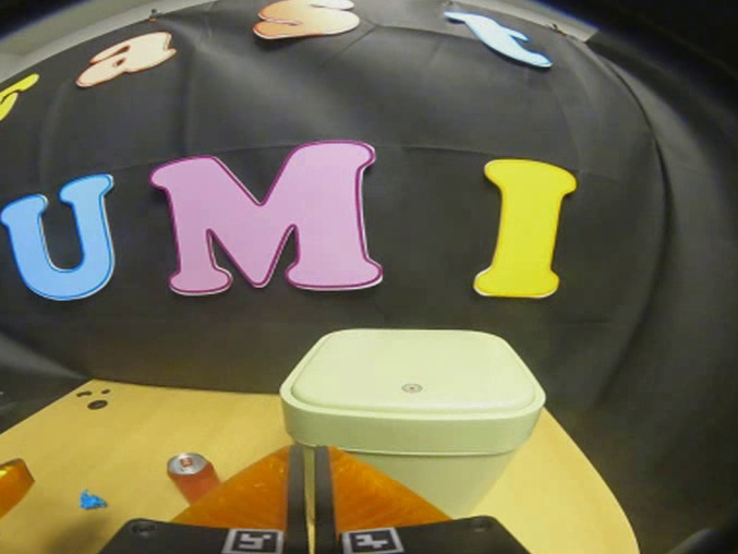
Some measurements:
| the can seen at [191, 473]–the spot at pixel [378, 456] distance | 252mm |
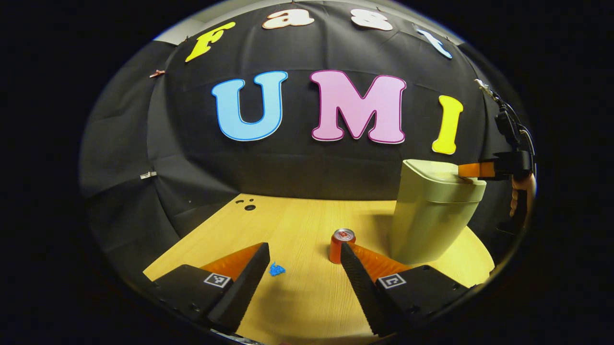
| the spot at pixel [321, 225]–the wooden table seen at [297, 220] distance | 97mm |
